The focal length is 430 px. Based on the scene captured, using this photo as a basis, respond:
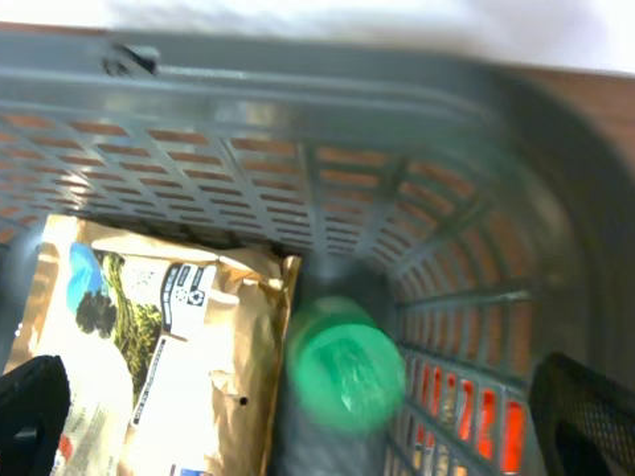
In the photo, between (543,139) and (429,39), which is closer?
(543,139)

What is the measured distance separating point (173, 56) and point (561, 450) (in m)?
0.14

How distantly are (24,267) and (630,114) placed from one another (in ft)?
1.89

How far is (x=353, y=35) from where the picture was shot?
421 mm

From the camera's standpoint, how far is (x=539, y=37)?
38.9 cm

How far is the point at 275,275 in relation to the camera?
0.32 metres

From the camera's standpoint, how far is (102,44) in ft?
0.44

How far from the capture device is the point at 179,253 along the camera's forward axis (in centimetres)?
29.6

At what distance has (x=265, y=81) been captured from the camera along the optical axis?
0.13m

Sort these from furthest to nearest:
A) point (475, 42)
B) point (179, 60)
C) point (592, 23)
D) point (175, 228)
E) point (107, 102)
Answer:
point (475, 42) > point (592, 23) > point (175, 228) > point (107, 102) > point (179, 60)

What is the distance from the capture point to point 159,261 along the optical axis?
0.973ft

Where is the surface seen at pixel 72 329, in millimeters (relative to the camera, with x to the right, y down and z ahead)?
(-175, 66, 300)

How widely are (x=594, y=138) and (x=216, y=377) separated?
9.60 inches

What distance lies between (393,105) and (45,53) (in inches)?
4.59

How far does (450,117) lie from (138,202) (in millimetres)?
224

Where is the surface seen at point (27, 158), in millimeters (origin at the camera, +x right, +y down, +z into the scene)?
(-162, -45, 233)

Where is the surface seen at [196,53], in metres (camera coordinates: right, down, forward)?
(-0.037, -0.056, 0.129)

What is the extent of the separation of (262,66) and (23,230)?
34.7 centimetres

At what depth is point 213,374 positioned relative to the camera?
0.917 feet

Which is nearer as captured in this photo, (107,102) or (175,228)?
(107,102)

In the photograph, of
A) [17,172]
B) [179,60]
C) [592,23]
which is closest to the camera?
[179,60]

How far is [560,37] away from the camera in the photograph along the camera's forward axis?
386 mm

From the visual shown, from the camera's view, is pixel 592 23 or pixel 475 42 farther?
pixel 475 42
